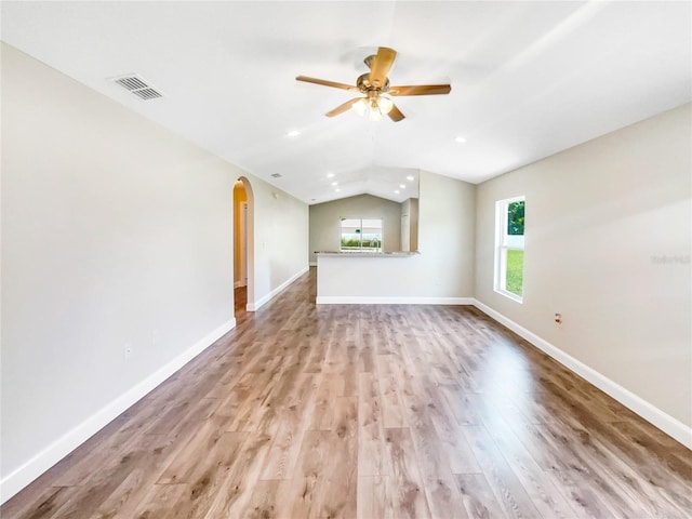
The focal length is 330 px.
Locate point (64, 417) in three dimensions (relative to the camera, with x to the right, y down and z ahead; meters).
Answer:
(-1.68, 0.94, 1.96)

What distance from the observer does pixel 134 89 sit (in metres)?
2.20

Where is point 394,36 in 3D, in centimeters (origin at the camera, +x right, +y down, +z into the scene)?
(30, -137, 202)

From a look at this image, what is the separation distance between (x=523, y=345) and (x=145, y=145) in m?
4.41

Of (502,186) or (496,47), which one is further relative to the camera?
(502,186)

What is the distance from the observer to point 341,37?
2.01 metres

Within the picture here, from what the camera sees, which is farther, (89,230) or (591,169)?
(591,169)

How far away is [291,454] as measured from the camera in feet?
6.50

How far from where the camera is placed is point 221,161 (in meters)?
4.07

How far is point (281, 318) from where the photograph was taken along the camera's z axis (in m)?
5.14

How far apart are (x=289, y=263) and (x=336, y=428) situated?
6.31 metres

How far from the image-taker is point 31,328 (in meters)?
1.76

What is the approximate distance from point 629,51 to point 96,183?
10.7ft

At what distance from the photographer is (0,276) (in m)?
1.59

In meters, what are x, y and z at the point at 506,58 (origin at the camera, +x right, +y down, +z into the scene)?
(1.02, -1.28, 2.10)

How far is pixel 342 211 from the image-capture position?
11742mm

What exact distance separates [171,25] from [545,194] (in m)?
3.77

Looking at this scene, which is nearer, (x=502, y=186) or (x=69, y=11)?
(x=69, y=11)

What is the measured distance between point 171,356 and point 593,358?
3850 mm

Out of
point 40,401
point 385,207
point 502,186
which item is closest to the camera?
point 40,401

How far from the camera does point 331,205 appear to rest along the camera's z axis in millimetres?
11742

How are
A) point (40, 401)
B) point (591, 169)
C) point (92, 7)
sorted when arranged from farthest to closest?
point (591, 169) → point (40, 401) → point (92, 7)

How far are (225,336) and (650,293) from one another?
4226mm
